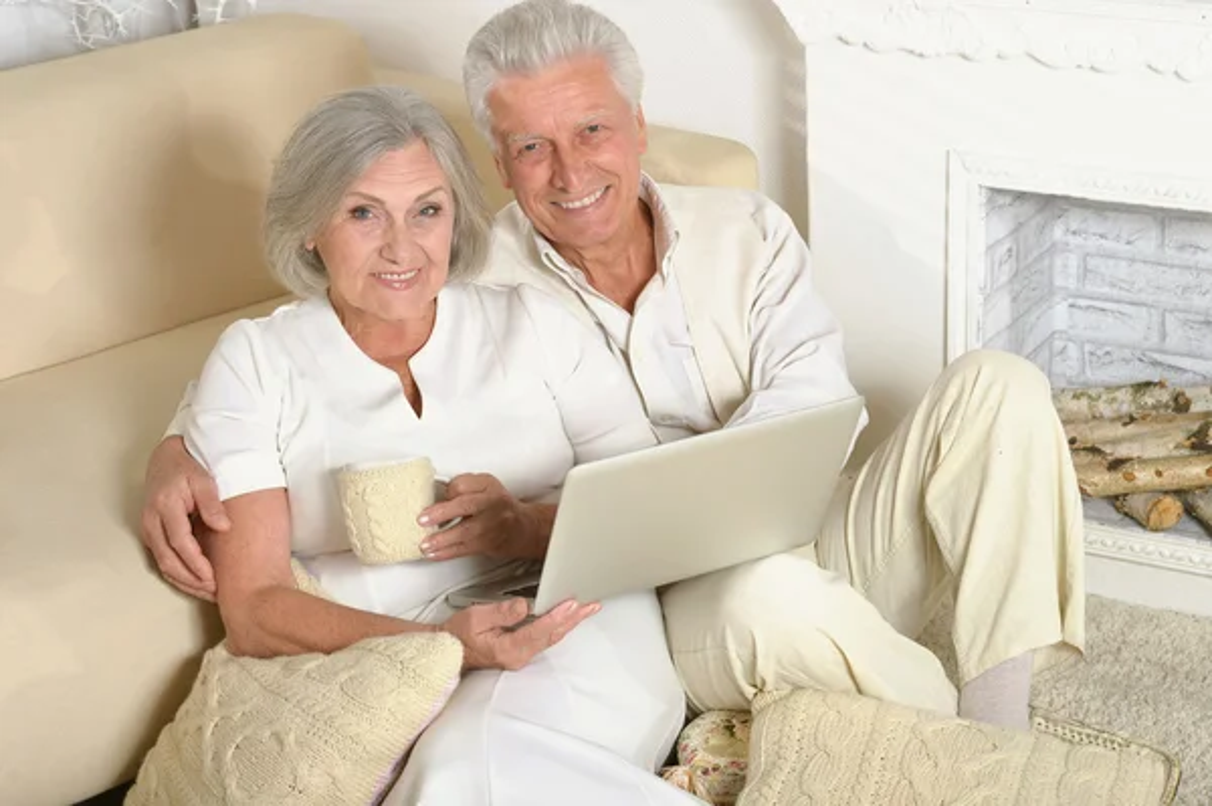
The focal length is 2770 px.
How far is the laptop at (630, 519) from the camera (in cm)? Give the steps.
Endpoints: (448, 598), (832, 498)
True size ≈ 36.4 cm
Size in the image = √((832 - 448)² + (598 - 498)²) = 397 px
Depth = focal length · true size / size in the image = 2770 · 36.4 / 397 = 254.0 cm
